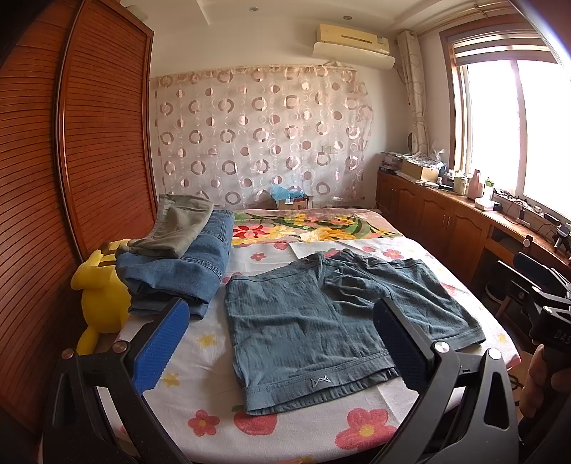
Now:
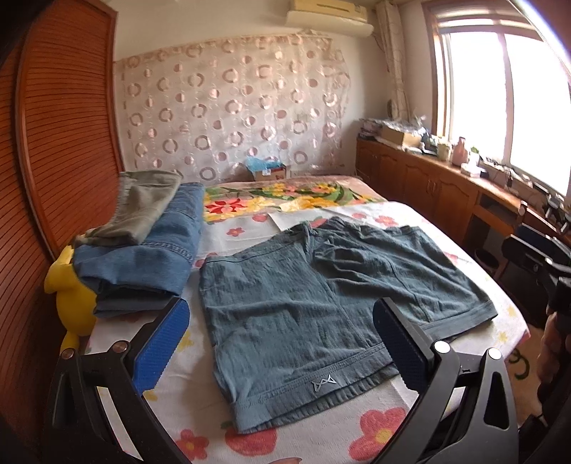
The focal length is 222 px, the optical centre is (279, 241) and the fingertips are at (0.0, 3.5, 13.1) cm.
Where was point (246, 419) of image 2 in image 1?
[254, 402]
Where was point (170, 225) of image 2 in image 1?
[204, 245]
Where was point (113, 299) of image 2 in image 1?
[149, 300]
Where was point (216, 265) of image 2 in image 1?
[241, 283]
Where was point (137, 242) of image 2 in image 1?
[177, 256]
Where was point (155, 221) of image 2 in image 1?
[192, 240]
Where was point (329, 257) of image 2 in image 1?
[337, 283]
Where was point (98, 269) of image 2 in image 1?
[141, 274]
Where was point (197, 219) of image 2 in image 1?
[227, 242]
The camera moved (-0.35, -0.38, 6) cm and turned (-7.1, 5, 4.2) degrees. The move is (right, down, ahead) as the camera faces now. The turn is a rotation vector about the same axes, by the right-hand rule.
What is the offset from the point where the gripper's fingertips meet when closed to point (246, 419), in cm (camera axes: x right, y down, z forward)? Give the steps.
Same point in image 1: (254, 402)
Lens distortion: too large to triangulate
Estimated depth ≈ 13.4 cm
Right of the camera ≈ -2.7 cm
Down from the camera ≈ 14.4 cm
From the fingertips = (right, down, depth) − fingertips = (-2.7, 14.4, 13.4) − (0.0, 3.5, 13.1) = (-2.7, 10.9, 0.3) cm
Between the fingers? no
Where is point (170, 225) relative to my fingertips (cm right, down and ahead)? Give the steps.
Same point in image 1: (204, 245)
Lens distortion: too large to triangulate
Estimated depth ≈ 27.1 cm
Right of the camera ≈ -14.7 cm
Down from the camera ≈ -2.0 cm
From the fingertips = (right, down, depth) − fingertips = (-14.7, -2.0, 27.1) − (0.0, 3.5, 13.1) = (-14.7, -5.5, 14.0) cm
Between the fingers? no
